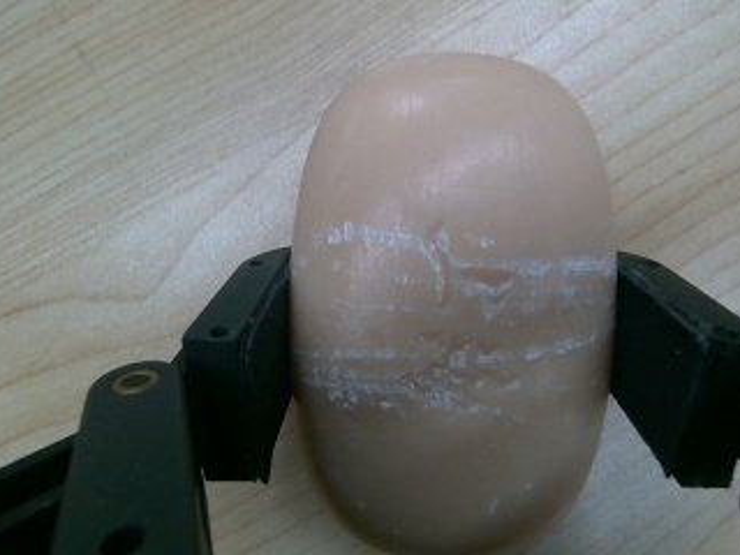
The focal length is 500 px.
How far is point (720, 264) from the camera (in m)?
0.105
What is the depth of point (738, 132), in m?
0.103
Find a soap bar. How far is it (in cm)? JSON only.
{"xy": [454, 262], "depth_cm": 6.9}
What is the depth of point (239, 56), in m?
0.106
